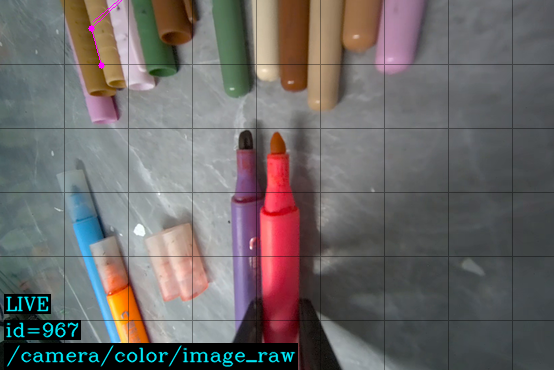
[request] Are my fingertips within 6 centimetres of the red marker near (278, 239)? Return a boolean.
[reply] true
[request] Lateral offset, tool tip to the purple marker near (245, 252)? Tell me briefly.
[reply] Roughly 1.3 centimetres left for the purple marker near (245, 252).
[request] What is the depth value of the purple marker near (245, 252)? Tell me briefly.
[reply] Roughly 9.6 centimetres from the viewpoint.
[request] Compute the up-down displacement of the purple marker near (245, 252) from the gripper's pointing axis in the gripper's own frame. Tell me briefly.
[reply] Go 1.9 centimetres up.
